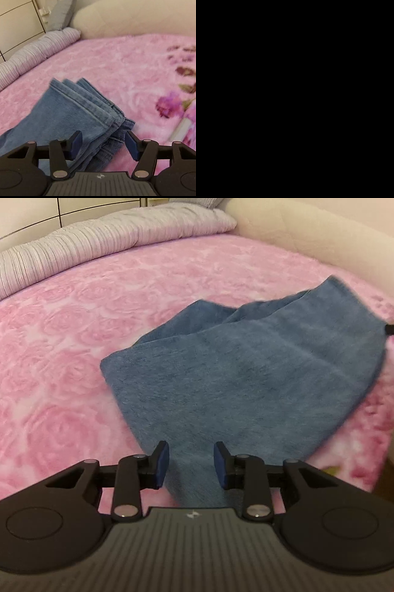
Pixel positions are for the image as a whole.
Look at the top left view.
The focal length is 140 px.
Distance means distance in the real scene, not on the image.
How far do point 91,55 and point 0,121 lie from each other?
1.612ft

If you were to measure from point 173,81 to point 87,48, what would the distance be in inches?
23.11

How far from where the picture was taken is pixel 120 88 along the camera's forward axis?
30.9 centimetres

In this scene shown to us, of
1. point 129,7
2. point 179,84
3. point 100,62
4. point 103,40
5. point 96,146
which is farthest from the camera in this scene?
point 103,40

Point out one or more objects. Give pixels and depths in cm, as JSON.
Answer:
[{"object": "jeans", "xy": [83, 110], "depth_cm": 19.9}]

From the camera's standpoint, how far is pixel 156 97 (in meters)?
0.239

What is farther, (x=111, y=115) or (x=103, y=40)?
(x=103, y=40)

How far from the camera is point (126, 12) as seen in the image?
0.633 m

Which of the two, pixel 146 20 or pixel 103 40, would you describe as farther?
pixel 103 40

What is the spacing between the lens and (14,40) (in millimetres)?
1750

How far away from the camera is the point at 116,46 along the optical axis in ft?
1.943

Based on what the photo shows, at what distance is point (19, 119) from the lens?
15.18 inches

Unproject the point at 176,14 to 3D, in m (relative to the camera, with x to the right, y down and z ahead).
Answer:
(0.327, -0.363, 0.434)

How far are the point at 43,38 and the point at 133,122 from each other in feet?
3.421

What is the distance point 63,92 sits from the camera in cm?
23.6

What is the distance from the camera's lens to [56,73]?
60.1cm

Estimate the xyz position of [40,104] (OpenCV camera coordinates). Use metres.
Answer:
(-0.109, 0.011, 0.248)

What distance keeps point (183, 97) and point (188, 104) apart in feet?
0.069
